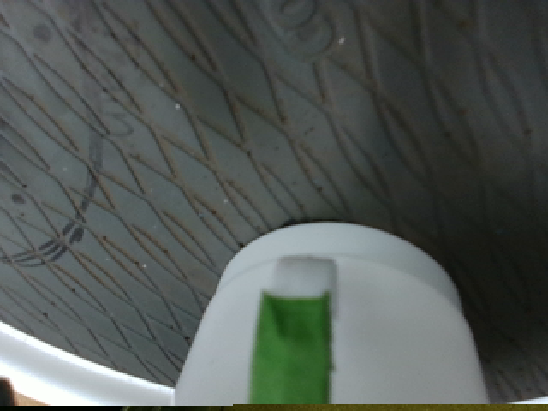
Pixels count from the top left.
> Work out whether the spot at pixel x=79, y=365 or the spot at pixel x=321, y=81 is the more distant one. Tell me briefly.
the spot at pixel x=79, y=365
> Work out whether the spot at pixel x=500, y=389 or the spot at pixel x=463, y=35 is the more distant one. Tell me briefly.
the spot at pixel x=500, y=389
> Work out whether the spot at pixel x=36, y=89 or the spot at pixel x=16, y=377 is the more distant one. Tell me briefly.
the spot at pixel x=16, y=377
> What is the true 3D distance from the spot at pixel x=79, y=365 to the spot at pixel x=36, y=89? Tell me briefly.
I'd say 0.096 m.
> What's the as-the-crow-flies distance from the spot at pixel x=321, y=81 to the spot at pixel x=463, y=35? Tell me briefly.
Somewhere around 0.026 m.
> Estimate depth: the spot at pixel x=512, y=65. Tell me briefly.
0.093 m or so.
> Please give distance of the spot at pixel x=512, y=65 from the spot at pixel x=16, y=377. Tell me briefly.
Close to 0.161 m.
